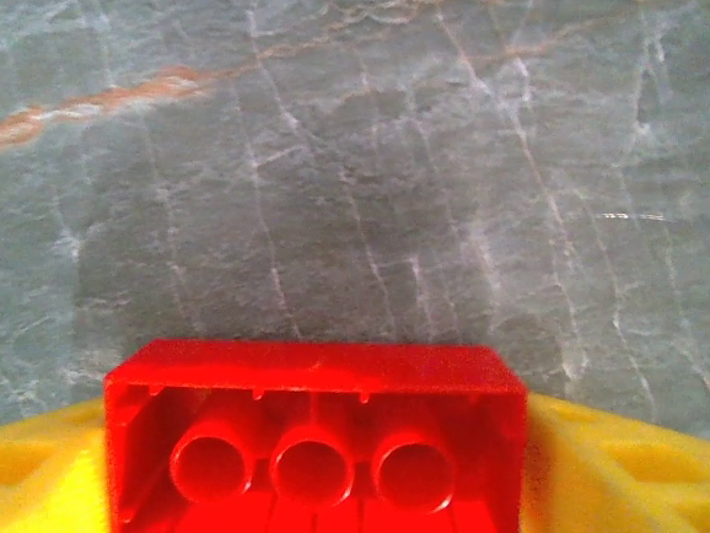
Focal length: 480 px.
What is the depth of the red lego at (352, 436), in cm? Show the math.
Actual size ≈ 6.6 cm
Opposite edges: (107, 436), (525, 436)
Size in the image = 525 − 107 = 418 px
Distance from the camera = focal length × actual size ÷ size in the image = 480 × 6.6 ÷ 418 = 7.6 cm
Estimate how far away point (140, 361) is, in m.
0.083
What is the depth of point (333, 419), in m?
0.079
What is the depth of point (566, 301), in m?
0.090
